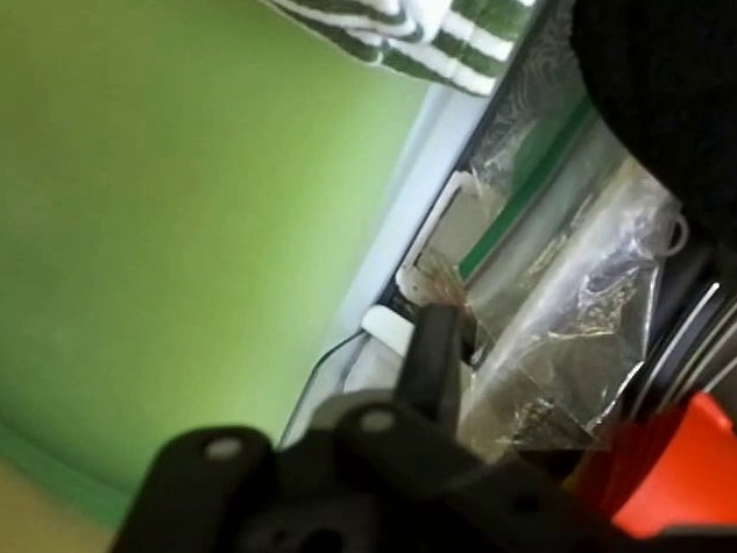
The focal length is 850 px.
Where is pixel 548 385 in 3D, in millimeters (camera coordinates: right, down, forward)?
(67, 41, 316)

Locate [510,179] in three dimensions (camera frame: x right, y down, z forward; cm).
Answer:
(5.6, -3.8, 33.0)

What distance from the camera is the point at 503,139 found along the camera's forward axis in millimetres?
329

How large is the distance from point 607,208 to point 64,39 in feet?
0.80

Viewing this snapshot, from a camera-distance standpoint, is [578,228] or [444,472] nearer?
[444,472]

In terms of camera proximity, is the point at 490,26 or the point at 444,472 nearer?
the point at 444,472

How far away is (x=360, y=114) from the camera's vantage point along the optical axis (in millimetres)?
329

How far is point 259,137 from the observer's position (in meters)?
0.35

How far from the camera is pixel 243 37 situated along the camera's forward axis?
341 millimetres

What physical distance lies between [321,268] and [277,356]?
49 millimetres

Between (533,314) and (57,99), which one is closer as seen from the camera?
(533,314)

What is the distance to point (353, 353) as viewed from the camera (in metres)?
0.40

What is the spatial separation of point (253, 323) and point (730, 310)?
0.663ft

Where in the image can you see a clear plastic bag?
[565, 337]

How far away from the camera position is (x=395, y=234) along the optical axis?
367mm

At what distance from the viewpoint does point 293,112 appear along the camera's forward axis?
34.1cm

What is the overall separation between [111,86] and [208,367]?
0.13 meters

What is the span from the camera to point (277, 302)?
0.38m
